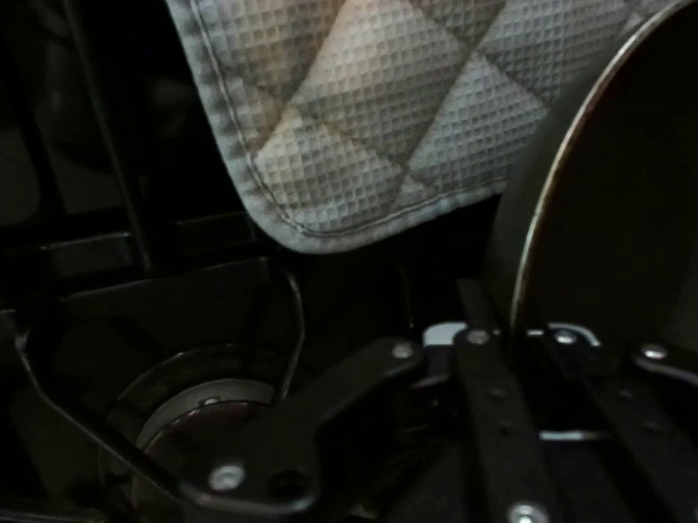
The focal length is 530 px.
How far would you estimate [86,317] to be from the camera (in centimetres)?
23.3

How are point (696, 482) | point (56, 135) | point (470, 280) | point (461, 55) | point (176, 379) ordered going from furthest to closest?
point (176, 379)
point (56, 135)
point (461, 55)
point (470, 280)
point (696, 482)

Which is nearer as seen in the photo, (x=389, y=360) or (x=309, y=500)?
(x=309, y=500)

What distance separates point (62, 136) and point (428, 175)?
15.2 centimetres

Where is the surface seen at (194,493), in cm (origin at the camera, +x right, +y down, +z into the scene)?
(-2.3, 3.5, 8.2)

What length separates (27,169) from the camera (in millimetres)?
232

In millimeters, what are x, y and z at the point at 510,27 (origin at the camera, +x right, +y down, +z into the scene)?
(63, -91, 203)

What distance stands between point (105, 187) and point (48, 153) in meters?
0.02

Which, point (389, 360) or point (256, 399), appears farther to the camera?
point (256, 399)

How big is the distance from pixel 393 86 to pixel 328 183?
1.70 inches

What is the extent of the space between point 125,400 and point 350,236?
0.474 feet

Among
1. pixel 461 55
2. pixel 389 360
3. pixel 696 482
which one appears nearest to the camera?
pixel 696 482

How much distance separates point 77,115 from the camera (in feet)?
0.76

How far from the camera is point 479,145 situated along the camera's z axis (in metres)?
0.22

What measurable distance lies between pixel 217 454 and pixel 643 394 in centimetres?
7.7

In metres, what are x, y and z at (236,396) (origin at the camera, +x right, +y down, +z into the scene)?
(-0.056, 0.068, 0.274)

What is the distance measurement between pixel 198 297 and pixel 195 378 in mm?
56

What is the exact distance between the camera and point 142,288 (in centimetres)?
23.5

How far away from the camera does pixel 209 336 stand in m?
0.27

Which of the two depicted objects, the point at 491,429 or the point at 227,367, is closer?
the point at 491,429

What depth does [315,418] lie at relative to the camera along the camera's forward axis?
9.9cm

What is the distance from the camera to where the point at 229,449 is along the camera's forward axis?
3.66 inches

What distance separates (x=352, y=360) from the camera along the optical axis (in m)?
0.12
